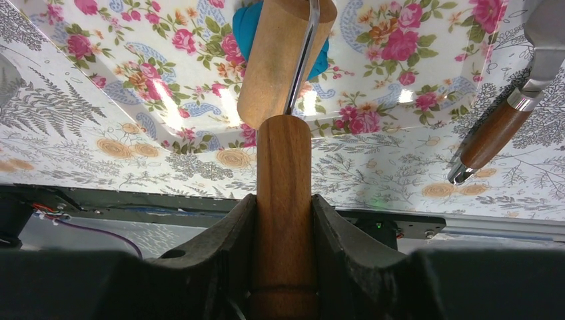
Pixel (144, 201) vs pixel (502, 108): is the first one farther from the camera? (Y/N)
Y
Pixel (354, 122) vs pixel (208, 33): is the first one farther from the camera? (Y/N)
Y
camera distance: pixel (47, 19) less than pixel (78, 78)? (Y/N)
Y
Given 20 centimetres, is pixel (89, 93) nearer the camera than that? (Y/N)
N
